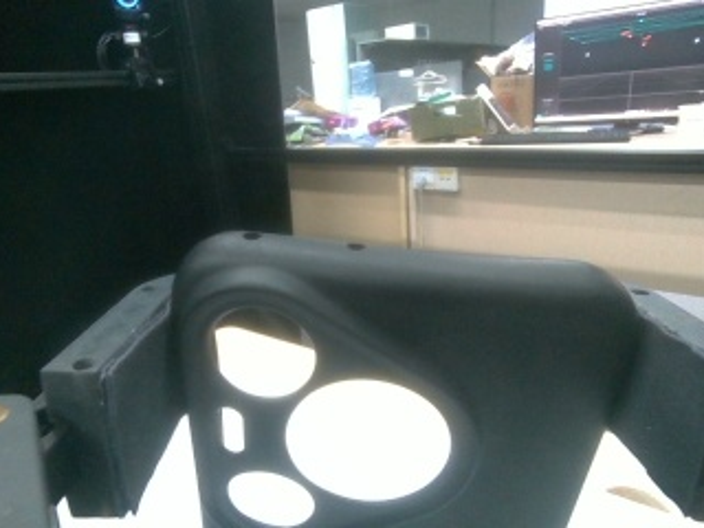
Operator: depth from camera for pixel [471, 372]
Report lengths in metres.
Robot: 0.080 metres.
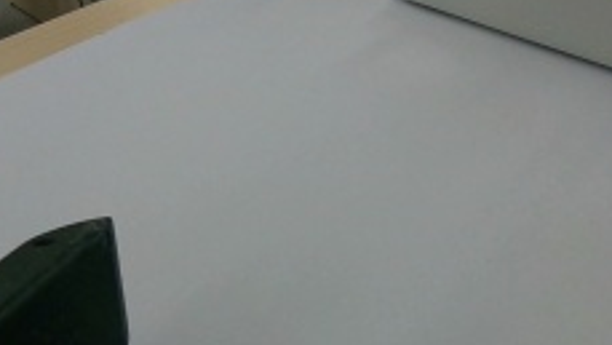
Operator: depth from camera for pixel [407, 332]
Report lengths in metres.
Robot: 0.219 metres.
